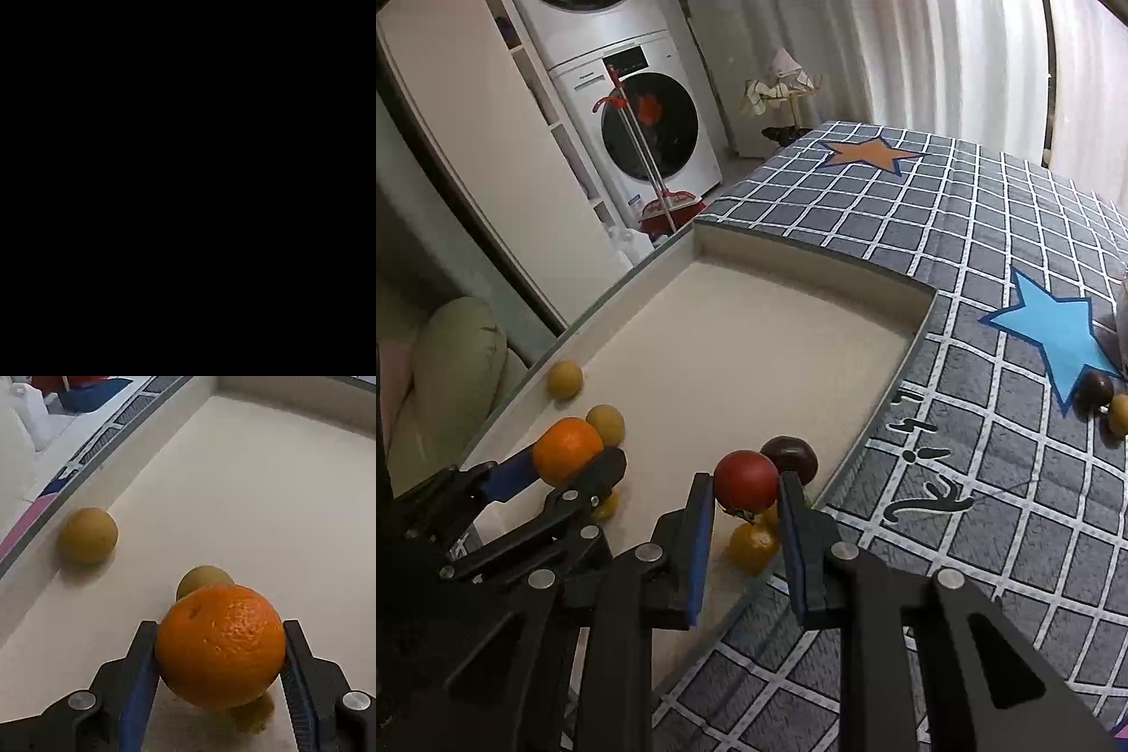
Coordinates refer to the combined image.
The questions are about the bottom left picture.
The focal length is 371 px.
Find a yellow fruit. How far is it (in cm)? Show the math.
Pixel: (86, 535)
Edge pixels: (75, 562), (102, 509)
Size in pixels = √((102 − 75)² + (562 − 509)²) = 59 px
Actual size ≈ 2.7 cm
Depth = focal length × actual size / size in pixels = 371 × 2.7 / 59 = 17.0 cm
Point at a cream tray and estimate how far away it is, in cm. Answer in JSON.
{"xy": [335, 485], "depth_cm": 20.4}
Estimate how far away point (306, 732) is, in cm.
7.4
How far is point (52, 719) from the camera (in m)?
0.07
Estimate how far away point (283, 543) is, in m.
0.18
